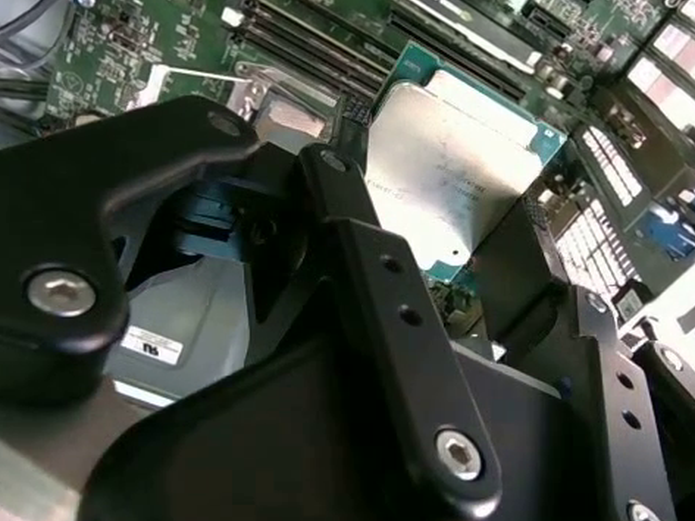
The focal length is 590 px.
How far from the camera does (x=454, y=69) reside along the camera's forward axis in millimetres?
136

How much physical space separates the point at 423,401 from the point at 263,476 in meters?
0.021

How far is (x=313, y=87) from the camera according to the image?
0.348 meters

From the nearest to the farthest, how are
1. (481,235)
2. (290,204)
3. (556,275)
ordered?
(290,204), (556,275), (481,235)

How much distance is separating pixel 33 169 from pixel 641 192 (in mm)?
260

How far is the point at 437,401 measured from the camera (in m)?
0.071

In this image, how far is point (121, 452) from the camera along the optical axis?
0.201 feet

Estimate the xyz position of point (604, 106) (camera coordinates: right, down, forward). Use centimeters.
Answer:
(14.3, -8.6, 31.6)

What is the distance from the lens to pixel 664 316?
0.788ft

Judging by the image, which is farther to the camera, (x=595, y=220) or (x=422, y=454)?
(x=595, y=220)

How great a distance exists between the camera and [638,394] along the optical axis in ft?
0.312

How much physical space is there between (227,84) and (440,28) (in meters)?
0.128

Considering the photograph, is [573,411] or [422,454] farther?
[573,411]

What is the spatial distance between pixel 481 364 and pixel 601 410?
0.020 metres

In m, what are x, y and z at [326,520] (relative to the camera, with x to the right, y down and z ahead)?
(-0.002, 0.028, 0.061)

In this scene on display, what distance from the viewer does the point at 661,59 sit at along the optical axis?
0.300 meters

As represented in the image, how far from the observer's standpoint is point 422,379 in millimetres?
73

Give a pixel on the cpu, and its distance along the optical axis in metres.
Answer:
(456, 172), 0.150 metres
